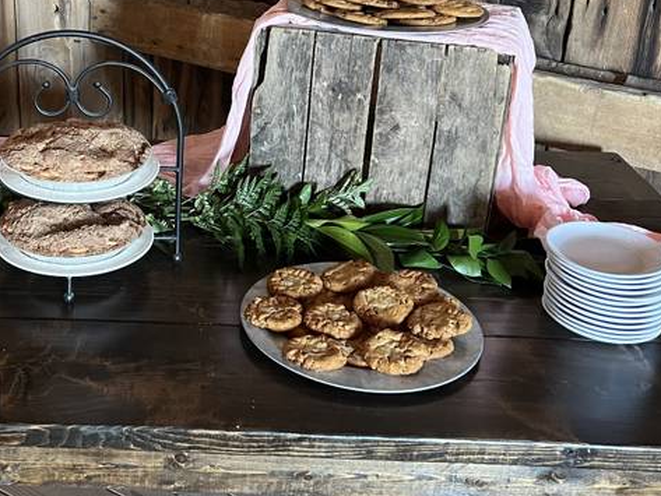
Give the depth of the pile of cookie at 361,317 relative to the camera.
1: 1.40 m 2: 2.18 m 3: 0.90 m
2
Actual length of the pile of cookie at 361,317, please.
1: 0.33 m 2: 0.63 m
1
